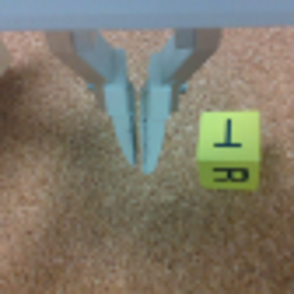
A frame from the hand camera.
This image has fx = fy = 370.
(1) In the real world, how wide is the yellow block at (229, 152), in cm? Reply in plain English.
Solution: To fit around the yellow block at (229, 152), the fingers should spread 3.4 cm.
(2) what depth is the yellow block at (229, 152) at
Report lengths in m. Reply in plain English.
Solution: Seen from the camera, the yellow block at (229, 152) lies at a depth of 0.202 m.
